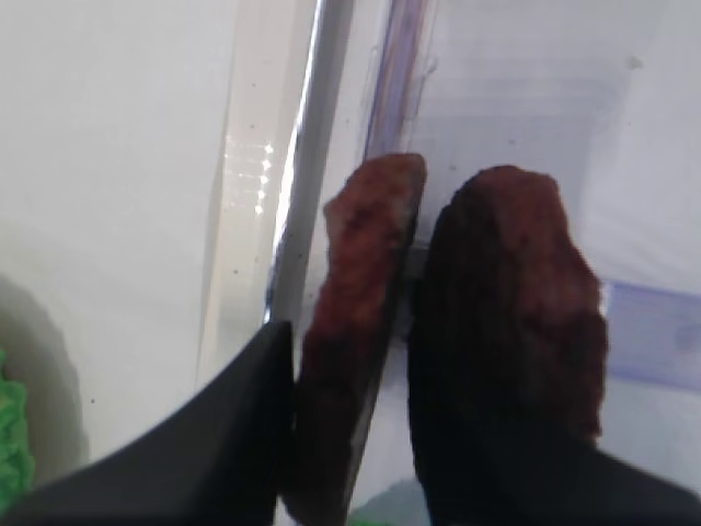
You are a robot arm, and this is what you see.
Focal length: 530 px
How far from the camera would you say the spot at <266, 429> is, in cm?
Depth: 9.1 cm.
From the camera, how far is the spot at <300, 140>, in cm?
It's roughly 17.6 cm from the lens.
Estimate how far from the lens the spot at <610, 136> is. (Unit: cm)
I'd estimate 17.8 cm.
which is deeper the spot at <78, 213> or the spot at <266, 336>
My answer is the spot at <78, 213>.
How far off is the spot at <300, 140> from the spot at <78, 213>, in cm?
Estimated: 7.8 cm.
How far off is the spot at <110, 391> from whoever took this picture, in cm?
18.9 cm or so.
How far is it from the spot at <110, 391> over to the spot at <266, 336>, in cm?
approx 11.1 cm
